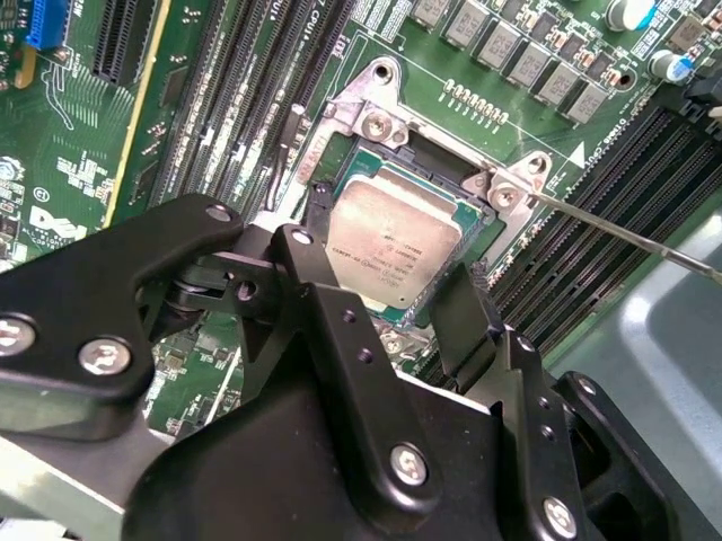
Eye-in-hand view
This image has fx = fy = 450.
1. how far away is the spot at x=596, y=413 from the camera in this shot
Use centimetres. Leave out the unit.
10.7
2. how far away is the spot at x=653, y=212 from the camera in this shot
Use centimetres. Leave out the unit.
14.6
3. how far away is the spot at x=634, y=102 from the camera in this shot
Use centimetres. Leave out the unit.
13.0
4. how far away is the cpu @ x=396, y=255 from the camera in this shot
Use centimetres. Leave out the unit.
15.0
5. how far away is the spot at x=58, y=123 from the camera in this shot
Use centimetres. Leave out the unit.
13.6
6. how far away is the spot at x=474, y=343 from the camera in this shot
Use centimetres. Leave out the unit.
12.8
